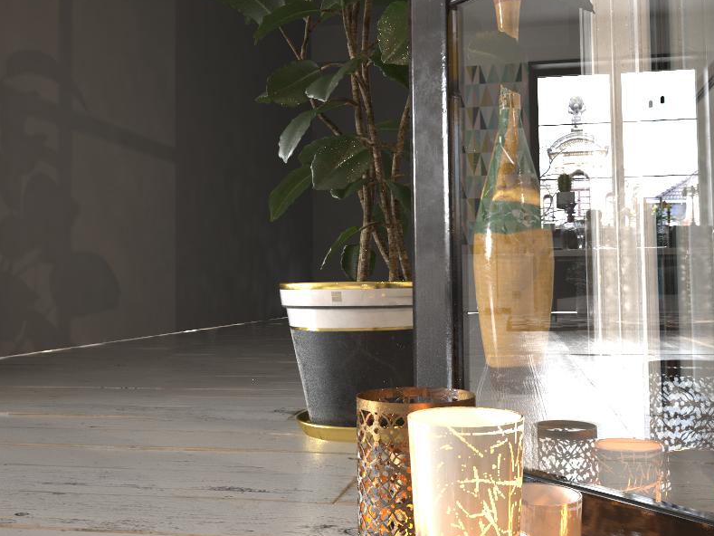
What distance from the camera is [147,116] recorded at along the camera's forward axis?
477 centimetres

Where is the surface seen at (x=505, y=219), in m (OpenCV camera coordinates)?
(0.18, -0.06, 0.94)

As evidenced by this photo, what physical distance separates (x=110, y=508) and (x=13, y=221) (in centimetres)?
279

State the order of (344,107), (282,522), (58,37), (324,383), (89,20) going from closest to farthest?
1. (282,522)
2. (324,383)
3. (58,37)
4. (89,20)
5. (344,107)

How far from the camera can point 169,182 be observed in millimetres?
5052

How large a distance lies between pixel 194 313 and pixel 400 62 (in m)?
4.35

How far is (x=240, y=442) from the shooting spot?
1503 mm

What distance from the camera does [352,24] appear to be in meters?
1.61

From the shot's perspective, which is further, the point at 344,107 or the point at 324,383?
the point at 344,107

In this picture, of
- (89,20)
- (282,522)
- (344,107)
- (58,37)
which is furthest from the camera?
(344,107)

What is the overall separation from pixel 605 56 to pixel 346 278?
7.43 meters

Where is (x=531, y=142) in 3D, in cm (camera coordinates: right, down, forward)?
(20, -14, 90)

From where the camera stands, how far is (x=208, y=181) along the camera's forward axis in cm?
566

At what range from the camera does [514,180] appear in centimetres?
93

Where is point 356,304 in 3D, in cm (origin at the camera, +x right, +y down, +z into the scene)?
(0, 7, 145)

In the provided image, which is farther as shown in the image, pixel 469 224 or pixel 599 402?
pixel 469 224

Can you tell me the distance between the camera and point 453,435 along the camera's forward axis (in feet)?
1.71

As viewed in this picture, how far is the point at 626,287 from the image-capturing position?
79 cm

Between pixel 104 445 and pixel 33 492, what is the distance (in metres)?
0.34

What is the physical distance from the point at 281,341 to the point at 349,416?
270 centimetres

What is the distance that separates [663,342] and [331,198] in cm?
758

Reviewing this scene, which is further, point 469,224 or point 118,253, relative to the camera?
point 118,253

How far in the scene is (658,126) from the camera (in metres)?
0.76
